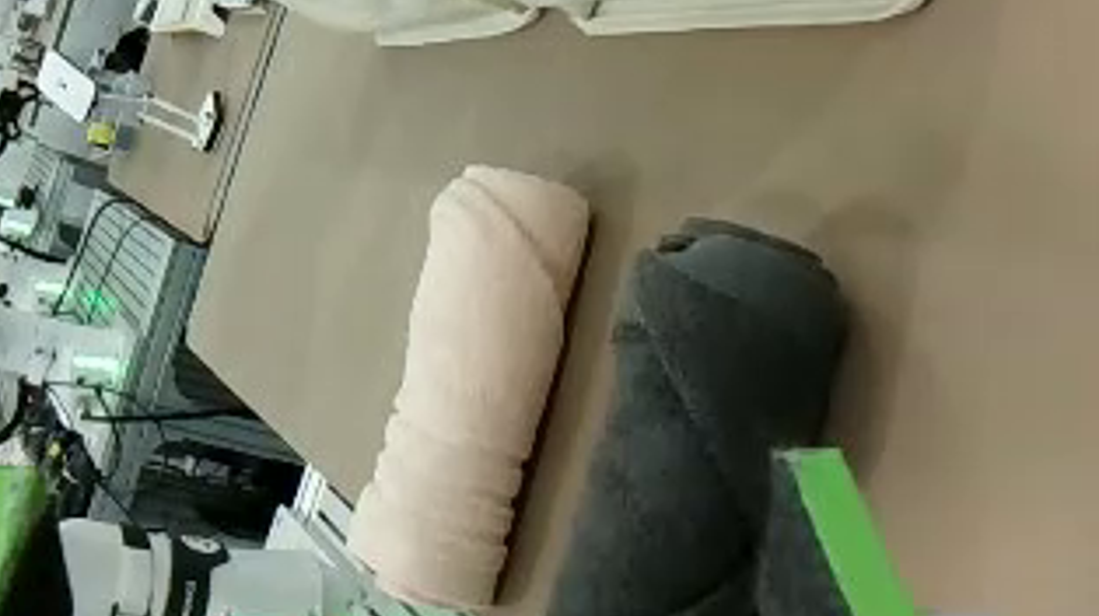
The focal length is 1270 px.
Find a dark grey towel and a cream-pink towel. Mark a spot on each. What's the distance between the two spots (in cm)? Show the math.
Dark grey towel: at (694, 498), depth ≈ 41.5 cm
Cream-pink towel: at (474, 386), depth ≈ 59.3 cm
Offset across the image ≈ 7.1 cm
Depth offset = 59.3 − 41.5 = 17.8 cm
Straight-line distance = √(offset across the image² + depth offset²) = √(7.1² + 17.8²) = 19.2 cm
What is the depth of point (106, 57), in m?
3.127
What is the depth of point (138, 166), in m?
2.748
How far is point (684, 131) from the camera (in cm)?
59.5
